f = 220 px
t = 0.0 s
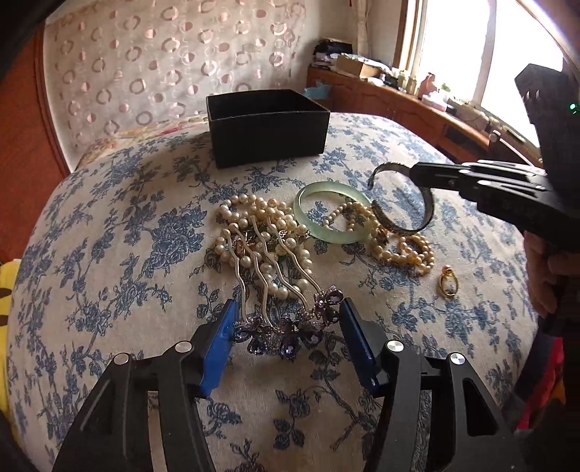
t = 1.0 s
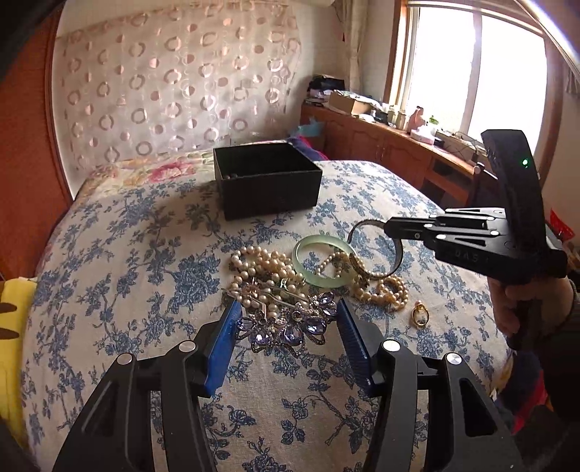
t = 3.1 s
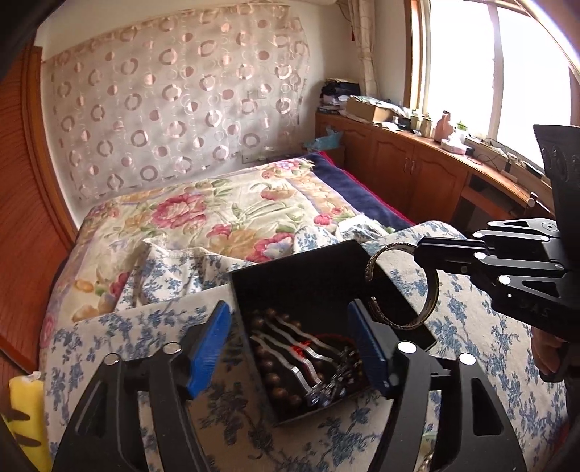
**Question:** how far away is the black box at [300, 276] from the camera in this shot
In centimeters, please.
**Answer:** 21 cm

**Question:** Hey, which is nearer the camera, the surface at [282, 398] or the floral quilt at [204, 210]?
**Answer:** the surface at [282, 398]

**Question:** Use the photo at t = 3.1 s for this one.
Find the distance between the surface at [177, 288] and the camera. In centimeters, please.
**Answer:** 55 cm

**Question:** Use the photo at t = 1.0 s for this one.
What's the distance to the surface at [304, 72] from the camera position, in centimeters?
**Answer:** 175 cm

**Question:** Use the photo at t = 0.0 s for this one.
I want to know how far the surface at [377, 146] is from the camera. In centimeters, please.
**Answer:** 29 cm

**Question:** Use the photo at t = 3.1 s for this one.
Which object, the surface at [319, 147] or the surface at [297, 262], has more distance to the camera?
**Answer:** the surface at [319, 147]

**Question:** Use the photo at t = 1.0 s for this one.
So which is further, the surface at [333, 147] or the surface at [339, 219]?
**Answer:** the surface at [333, 147]

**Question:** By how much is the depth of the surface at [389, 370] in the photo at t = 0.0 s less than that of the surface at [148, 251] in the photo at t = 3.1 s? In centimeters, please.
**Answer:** 56 cm

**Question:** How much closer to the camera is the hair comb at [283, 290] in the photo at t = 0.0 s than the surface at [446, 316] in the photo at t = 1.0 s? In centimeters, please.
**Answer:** 5 cm

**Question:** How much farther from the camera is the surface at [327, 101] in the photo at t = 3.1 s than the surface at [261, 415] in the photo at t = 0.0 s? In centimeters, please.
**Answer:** 165 cm

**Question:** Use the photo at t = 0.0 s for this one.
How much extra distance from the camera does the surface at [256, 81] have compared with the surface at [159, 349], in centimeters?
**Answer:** 152 cm

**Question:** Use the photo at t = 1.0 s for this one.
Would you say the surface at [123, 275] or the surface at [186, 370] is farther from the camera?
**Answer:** the surface at [123, 275]

